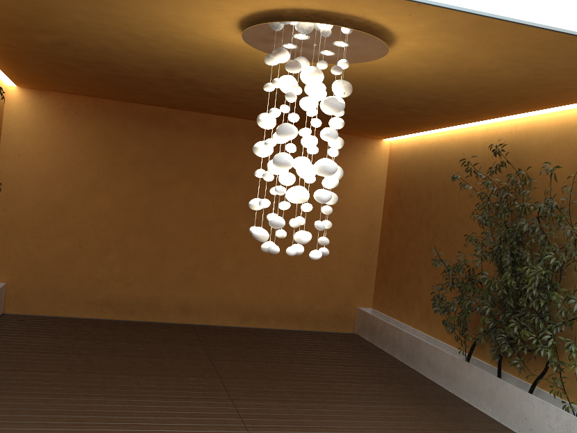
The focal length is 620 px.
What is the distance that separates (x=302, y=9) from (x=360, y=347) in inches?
224

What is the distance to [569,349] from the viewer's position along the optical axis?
4992 millimetres

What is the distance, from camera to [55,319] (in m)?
8.07

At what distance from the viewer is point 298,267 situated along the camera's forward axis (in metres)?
9.19

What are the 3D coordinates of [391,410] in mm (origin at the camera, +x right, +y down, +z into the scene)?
(976, 1829, 5842)

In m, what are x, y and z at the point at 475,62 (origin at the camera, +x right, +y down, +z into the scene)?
(1.36, -1.11, 4.47)

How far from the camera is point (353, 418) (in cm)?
550

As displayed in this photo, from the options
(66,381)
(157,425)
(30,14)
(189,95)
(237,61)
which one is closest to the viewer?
(30,14)

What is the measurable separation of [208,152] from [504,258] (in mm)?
4485

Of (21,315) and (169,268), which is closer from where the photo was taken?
(21,315)

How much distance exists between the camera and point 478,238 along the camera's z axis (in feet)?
22.8

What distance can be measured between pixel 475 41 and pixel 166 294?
19.7 ft

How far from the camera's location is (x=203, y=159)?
28.7ft

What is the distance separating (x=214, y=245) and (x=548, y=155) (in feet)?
15.4

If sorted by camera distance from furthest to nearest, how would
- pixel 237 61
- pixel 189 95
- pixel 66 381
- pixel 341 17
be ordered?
pixel 189 95, pixel 66 381, pixel 237 61, pixel 341 17

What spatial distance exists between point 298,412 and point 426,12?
3.58 meters

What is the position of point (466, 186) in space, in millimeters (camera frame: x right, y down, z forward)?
(1952, -328, 6779)

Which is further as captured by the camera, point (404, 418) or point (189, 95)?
point (189, 95)

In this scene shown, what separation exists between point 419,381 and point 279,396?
6.41ft

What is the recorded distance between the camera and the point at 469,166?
728cm

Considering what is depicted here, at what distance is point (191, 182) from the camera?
8.71 meters

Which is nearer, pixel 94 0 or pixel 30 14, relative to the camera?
pixel 94 0

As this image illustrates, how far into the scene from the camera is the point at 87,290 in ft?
27.6
